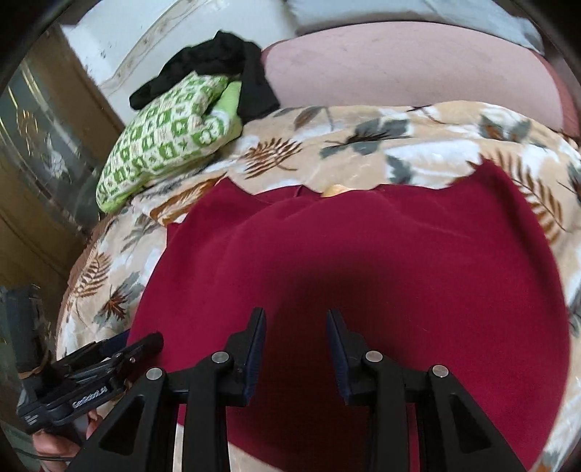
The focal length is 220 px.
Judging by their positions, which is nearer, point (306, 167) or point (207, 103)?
point (306, 167)

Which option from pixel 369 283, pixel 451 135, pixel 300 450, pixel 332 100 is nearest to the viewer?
pixel 300 450

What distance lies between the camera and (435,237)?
14.0 cm

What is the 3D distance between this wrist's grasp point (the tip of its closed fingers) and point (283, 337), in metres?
0.013

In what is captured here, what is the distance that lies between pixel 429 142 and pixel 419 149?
1.8 cm

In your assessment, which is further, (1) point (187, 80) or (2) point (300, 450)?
(1) point (187, 80)

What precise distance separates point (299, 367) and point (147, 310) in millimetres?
158

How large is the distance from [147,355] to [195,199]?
10.97 inches

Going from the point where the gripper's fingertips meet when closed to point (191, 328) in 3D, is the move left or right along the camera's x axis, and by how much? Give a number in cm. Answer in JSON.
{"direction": "left", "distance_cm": 8.0}

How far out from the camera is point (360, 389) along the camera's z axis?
6.5 cm

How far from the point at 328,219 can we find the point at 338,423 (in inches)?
5.53

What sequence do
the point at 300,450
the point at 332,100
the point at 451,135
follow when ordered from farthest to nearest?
1. the point at 332,100
2. the point at 451,135
3. the point at 300,450

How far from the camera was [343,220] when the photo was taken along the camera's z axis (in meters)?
0.166

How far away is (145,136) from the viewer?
0.352 metres

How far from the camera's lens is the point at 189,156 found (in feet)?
1.228

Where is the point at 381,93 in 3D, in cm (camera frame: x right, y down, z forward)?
(15.0, -27.6, 28.0)

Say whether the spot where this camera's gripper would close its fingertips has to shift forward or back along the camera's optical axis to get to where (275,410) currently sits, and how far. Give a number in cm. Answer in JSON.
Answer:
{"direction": "back", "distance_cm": 2.5}

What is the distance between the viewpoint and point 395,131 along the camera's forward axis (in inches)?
11.08

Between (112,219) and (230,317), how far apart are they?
65.6 cm

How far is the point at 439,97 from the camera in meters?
0.235

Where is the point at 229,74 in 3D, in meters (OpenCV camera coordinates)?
(-0.154, -0.451, 0.397)

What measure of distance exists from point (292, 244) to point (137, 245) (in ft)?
1.189

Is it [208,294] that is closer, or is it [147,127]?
[208,294]

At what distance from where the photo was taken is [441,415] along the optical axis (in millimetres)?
45

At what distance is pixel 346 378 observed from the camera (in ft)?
0.232

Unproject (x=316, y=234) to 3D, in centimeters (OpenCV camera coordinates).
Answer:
(1.8, -1.7, 16.3)

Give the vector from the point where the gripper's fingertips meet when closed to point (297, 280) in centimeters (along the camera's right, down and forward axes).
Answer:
(0.2, -2.2, 1.9)
